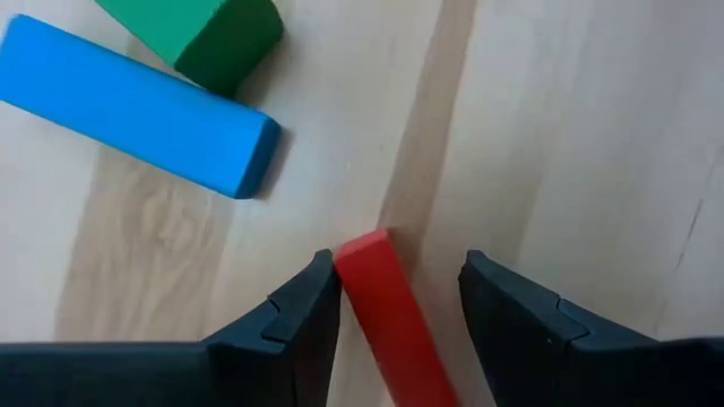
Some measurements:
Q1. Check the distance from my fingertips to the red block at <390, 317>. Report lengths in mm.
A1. 19mm.

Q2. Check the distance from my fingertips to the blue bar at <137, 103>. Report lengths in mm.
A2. 85mm.

